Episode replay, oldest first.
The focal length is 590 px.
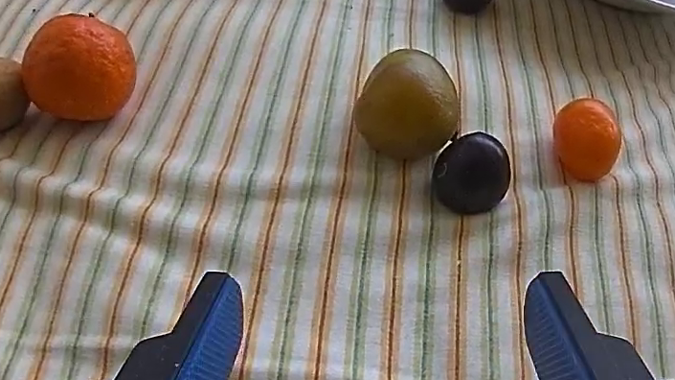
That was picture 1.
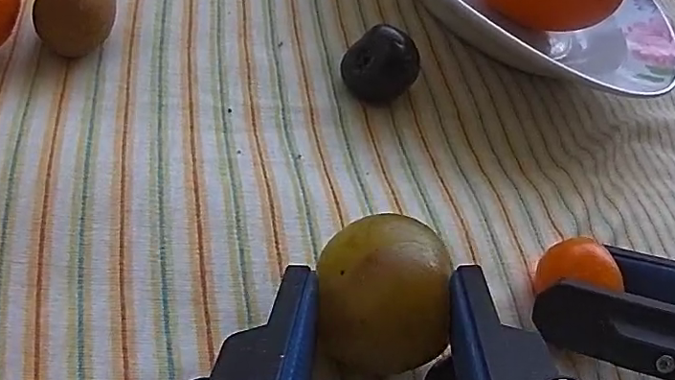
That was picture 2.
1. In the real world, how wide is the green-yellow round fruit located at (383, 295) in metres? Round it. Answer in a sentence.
I'd estimate 0.03 m.
